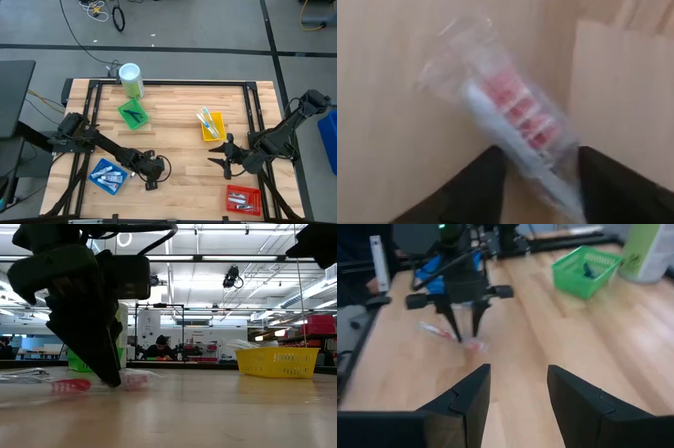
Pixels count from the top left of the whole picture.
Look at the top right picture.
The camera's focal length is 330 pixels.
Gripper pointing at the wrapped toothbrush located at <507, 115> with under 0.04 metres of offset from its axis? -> Yep
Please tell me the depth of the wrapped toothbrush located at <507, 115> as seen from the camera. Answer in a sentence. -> The wrapped toothbrush located at <507, 115> sits 0.104 metres from the camera.
